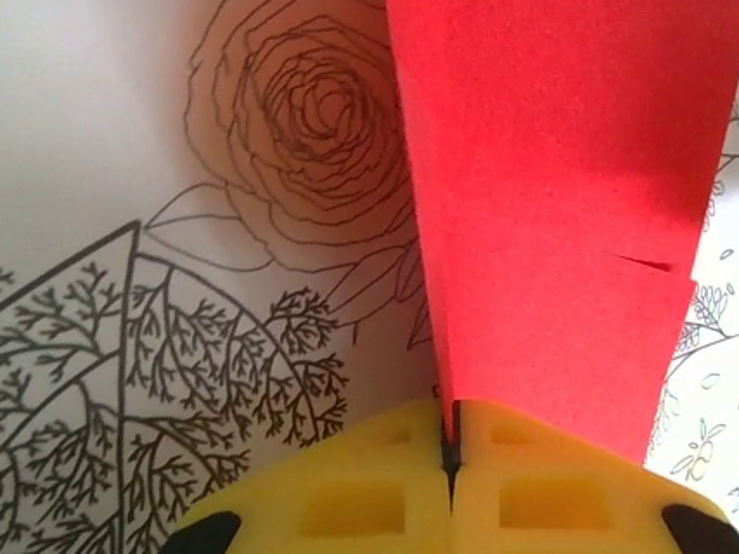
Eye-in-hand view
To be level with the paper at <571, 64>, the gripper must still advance 4.0 centimetres.
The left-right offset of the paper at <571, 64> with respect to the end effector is 2.0 centimetres to the right.
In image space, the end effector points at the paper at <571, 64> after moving up.
